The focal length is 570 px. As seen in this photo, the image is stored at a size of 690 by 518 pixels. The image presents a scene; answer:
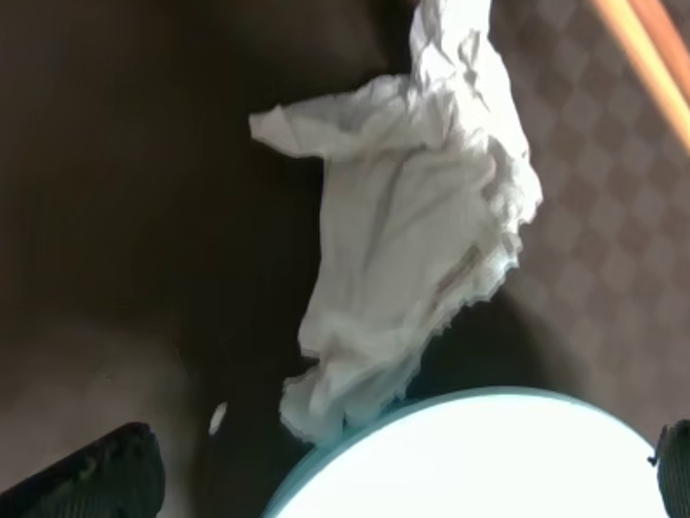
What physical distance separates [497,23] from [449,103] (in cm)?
6.2

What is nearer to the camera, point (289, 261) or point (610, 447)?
point (610, 447)

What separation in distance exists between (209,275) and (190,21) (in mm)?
68

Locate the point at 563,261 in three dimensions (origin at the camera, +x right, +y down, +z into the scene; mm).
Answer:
(70, 1, 173)

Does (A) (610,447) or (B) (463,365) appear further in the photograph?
(B) (463,365)

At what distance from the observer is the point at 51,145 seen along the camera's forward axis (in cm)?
14.6

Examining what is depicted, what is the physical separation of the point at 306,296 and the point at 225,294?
0.021m

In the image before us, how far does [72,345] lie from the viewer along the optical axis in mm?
145

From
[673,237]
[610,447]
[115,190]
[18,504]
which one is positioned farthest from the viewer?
[673,237]

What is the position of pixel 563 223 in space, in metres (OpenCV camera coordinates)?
(0.070, -0.011, 0.173)

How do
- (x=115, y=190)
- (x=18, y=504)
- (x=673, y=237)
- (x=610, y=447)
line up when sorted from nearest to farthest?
1. (x=18, y=504)
2. (x=610, y=447)
3. (x=115, y=190)
4. (x=673, y=237)

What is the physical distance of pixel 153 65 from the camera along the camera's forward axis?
0.152m

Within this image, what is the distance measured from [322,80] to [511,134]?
5.8 centimetres

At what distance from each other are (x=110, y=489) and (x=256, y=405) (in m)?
0.065

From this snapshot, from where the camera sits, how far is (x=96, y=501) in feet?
0.282

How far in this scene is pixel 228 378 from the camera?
5.97 inches

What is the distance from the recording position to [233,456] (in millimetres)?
151

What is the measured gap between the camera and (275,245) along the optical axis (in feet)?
0.511

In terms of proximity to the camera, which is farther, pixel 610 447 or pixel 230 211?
pixel 230 211

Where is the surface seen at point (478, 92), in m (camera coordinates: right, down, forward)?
(0.031, -0.038, 0.126)

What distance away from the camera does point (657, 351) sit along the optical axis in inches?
7.02

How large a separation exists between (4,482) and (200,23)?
0.123 m

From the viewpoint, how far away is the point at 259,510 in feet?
0.498
